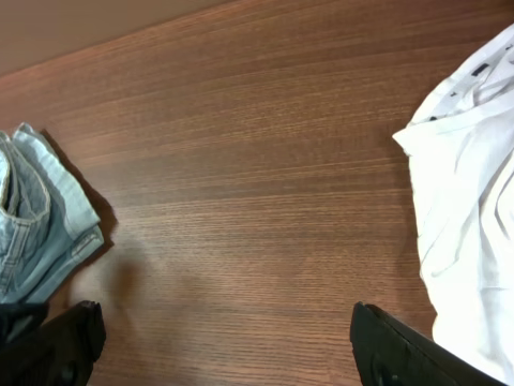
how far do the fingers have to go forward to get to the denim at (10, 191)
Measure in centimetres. 26.4 centimetres from the fingertips.
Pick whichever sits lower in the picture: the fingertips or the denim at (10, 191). The fingertips are lower in the picture.
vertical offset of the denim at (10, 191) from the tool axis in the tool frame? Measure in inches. You'd move 3.2 inches down.
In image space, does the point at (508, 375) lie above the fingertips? No.
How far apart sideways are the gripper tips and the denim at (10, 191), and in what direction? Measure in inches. 9.2 inches left, roughly.
